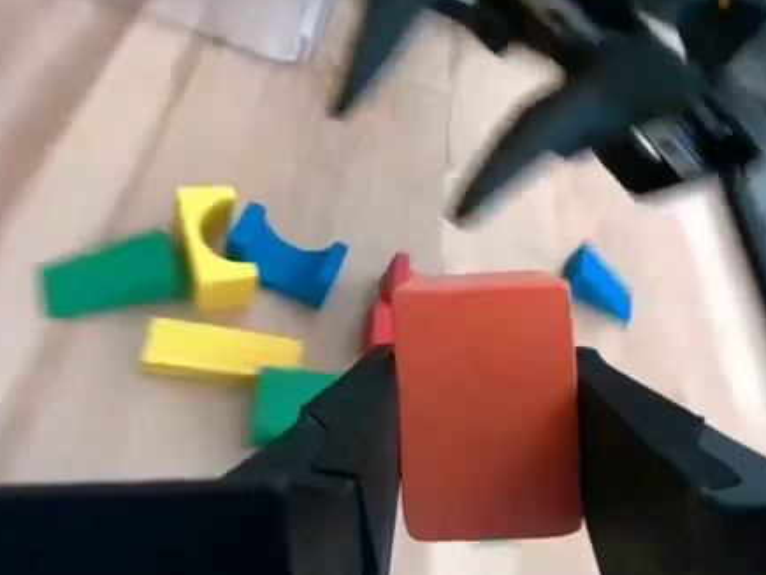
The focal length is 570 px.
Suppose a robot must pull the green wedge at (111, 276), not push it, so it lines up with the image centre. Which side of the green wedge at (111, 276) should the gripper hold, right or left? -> Right
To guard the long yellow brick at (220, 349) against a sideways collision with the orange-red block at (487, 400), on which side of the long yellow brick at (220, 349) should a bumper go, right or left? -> Right
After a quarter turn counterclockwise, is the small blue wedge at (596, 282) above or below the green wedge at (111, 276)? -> Above
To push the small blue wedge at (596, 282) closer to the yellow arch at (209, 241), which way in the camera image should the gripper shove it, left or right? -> Left
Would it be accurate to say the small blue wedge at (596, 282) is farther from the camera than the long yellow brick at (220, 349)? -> Yes
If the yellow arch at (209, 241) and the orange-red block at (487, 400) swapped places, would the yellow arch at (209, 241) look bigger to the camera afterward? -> Yes
